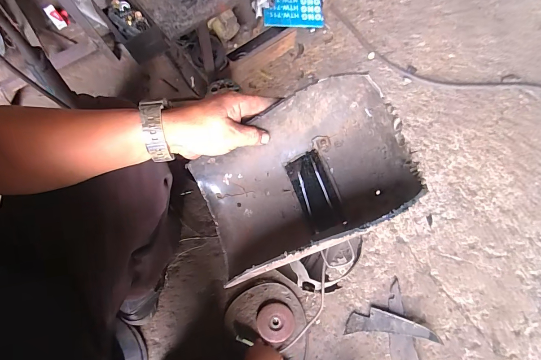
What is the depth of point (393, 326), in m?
0.737
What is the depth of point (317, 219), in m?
0.319
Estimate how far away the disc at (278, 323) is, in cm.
75.9
